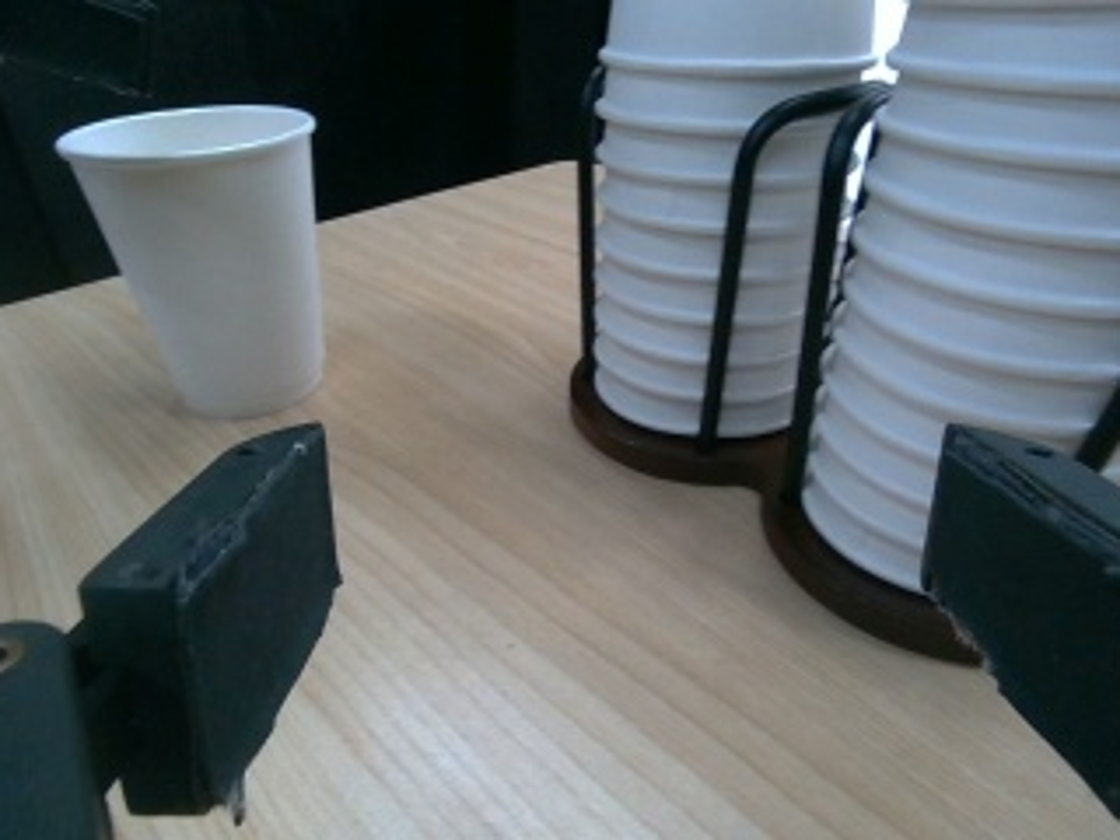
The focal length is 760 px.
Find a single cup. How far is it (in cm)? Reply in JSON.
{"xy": [208, 257], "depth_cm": 26.8}
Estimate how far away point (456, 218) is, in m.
0.518
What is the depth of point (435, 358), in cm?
34.9
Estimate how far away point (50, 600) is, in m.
0.226
